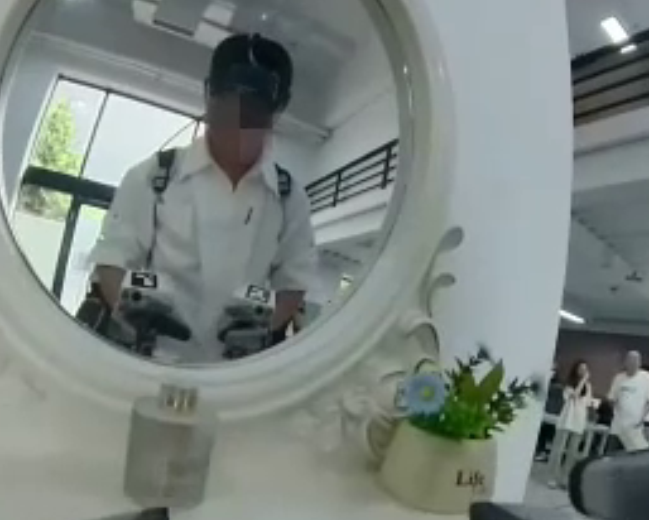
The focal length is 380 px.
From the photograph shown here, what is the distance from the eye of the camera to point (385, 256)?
1.441ft

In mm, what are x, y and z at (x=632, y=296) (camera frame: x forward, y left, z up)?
(4202, -4039, -354)

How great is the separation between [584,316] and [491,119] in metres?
5.06

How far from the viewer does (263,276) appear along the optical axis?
399 mm

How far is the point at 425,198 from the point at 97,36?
1.326 ft

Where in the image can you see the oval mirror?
(200, 142)

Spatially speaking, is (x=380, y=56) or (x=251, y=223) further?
(x=380, y=56)

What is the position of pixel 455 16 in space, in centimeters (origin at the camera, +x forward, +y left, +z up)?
(57.4, -21.4, 40.8)

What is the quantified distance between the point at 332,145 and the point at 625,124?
279.1 centimetres

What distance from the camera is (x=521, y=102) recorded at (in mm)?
652

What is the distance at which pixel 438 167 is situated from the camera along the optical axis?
47.0cm

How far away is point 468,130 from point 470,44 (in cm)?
16.5

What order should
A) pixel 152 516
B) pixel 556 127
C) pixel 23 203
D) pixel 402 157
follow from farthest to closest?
pixel 556 127 > pixel 402 157 > pixel 23 203 > pixel 152 516

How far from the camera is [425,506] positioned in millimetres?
315

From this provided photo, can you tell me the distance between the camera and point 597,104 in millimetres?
2631

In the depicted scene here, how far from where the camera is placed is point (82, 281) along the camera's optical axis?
0.32 meters

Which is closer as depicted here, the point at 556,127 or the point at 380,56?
the point at 380,56

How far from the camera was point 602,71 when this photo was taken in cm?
262.3
